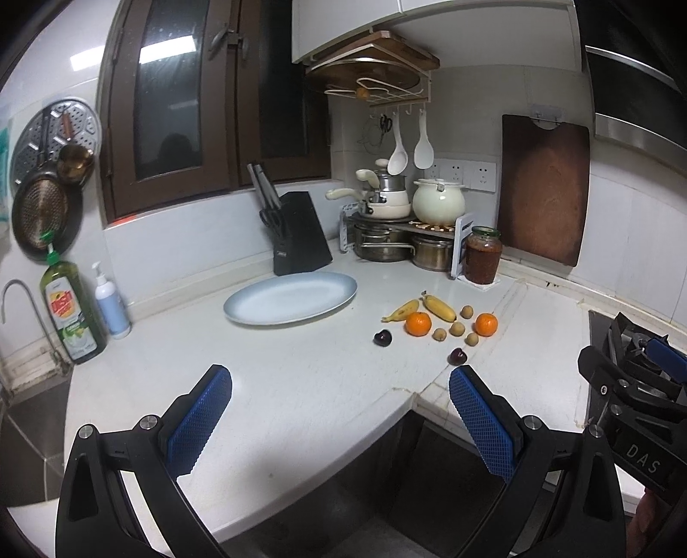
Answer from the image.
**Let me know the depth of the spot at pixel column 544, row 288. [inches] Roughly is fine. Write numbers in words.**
twenty-four inches

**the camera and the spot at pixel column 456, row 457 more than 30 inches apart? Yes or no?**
no

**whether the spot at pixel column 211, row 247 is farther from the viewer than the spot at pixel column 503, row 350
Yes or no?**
yes

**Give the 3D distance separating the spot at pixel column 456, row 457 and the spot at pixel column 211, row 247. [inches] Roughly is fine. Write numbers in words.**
twenty-nine inches

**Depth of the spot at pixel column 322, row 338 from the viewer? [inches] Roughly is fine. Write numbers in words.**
eighteen inches

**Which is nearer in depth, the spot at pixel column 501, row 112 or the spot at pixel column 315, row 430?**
the spot at pixel column 315, row 430

